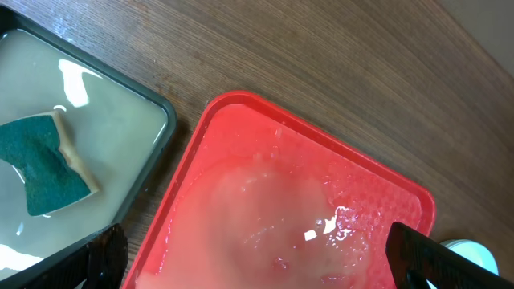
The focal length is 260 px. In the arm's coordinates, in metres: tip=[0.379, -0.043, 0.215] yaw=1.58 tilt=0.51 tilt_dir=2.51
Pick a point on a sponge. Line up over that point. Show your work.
Sponge: pixel (36, 148)
Where the gripper would land: (196, 162)
Offset right in the image ~ -0.145 m
Offset up in the image ~ 0.020 m
Image right, in the arm's axes = (cos(yaw), sin(yaw)) = (cos(1.58), sin(1.58)) = (-0.009, 1.000)
Image up, in the arm's axes = (-sin(yaw), cos(yaw)) = (-1.000, -0.009)
Move = offset right * image right + offset up * image up = -0.145 * (-0.009, 1.000) + 0.020 * (-1.000, -0.009) = (-0.019, -0.145) m
New position = tip + move = (0.379, -0.043) + (-0.019, -0.145) = (0.360, -0.188) m
Length of the move = sqrt((-0.019)**2 + (-0.145)**2) = 0.146 m
Lined up already (within 0.02 m)? 0.146 >= 0.02, so no
